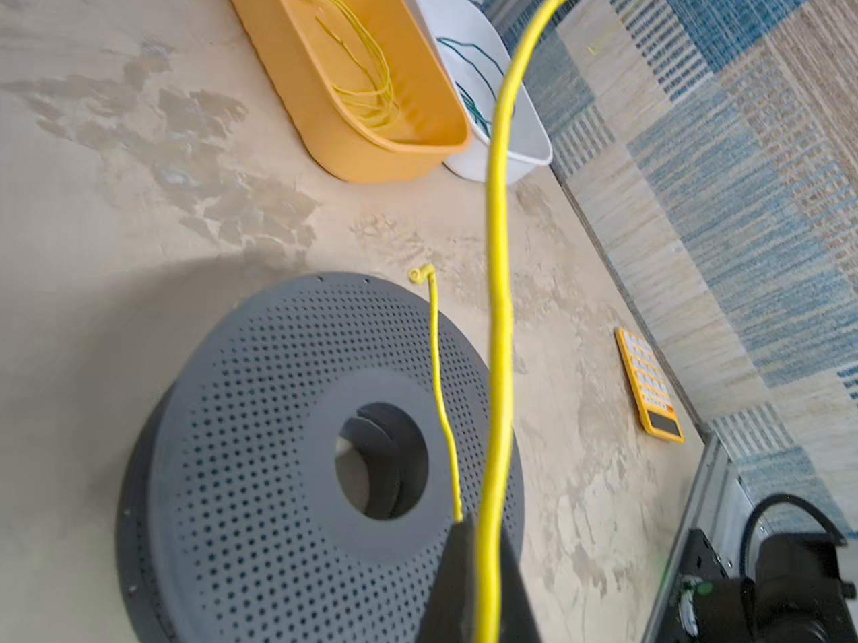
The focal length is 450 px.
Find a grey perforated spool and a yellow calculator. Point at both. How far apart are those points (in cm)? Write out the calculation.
Grey perforated spool: at (277, 587), depth ≈ 17.5 cm
Yellow calculator: at (650, 385), depth ≈ 59.7 cm
Gap in the image plane ≈ 30.1 cm
Depth gap = 59.7 − 17.5 = 42.2 cm
Distance = √(gap in the image plane² + depth gap²) = √(30.1² + 42.2²) = 51.8 cm
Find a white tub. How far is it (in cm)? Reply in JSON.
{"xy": [448, 17], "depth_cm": 58.5}
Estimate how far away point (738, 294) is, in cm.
65.8
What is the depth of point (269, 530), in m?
0.182
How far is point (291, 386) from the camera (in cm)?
21.5
